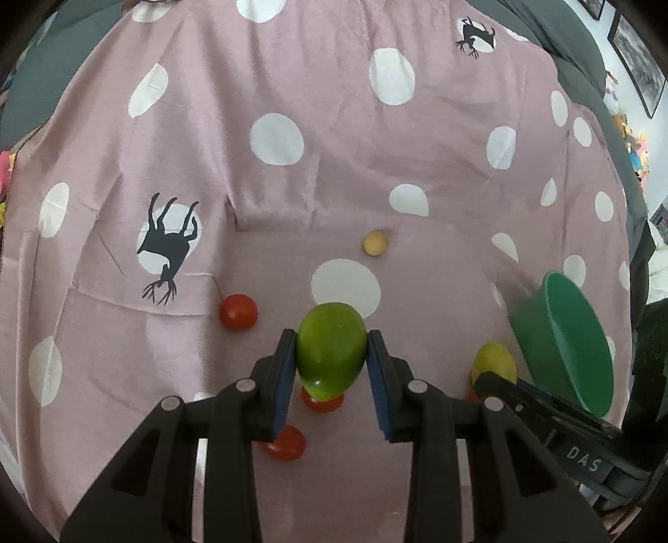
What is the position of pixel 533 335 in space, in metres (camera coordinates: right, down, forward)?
(0.204, 0.064, 0.199)

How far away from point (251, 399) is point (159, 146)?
0.263 m

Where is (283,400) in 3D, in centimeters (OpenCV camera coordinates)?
(-1.8, 4.4, 8.0)

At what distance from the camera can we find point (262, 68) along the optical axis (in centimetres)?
21.8

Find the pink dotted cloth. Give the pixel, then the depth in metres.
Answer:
[293,188], 0.256 metres

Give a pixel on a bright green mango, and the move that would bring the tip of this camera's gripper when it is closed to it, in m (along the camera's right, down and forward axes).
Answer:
[330,350], offset (-0.001, -0.004, -0.030)

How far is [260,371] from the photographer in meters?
0.088

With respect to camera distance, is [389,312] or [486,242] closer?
[389,312]

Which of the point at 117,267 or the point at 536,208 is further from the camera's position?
the point at 536,208

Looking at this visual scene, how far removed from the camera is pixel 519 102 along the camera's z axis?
9.44 inches

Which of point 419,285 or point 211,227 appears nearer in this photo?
point 211,227

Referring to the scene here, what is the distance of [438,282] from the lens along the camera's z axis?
0.275 metres

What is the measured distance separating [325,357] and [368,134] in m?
0.280

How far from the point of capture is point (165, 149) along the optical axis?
0.200 metres

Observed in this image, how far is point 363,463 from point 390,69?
386mm

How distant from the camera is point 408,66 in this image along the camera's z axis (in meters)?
0.221

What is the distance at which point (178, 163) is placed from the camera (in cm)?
20.8

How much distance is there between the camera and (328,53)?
0.213 meters

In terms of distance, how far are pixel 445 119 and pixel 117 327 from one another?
0.421 m
